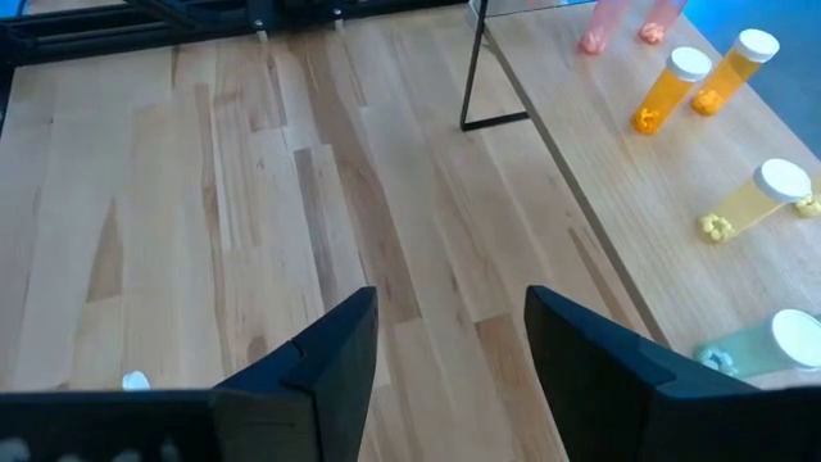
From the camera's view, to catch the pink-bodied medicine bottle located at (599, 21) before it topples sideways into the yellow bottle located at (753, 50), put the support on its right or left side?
Right.
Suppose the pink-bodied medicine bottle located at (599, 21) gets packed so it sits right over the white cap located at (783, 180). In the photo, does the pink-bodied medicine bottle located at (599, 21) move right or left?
Right.
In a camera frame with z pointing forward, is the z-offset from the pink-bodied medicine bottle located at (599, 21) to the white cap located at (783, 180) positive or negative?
Negative.
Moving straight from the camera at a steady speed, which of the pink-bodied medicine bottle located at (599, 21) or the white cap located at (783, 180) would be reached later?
The pink-bodied medicine bottle.
